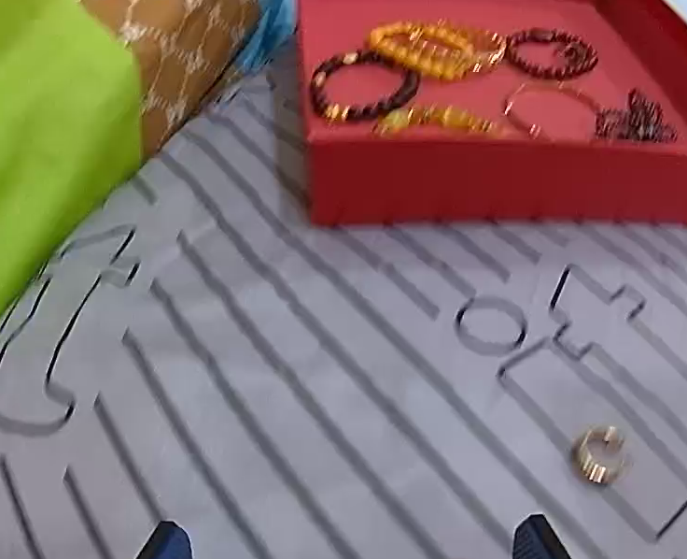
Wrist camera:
Distance of the point at x=602, y=167 from camera < 150mm? Yes or no?
Answer:
No
Distance of the point at x=153, y=205 from camera < 440mm? Yes or no?
Answer:
Yes
Distance of the point at x=431, y=277 from camera < 280mm? Yes or no?
Answer:
Yes
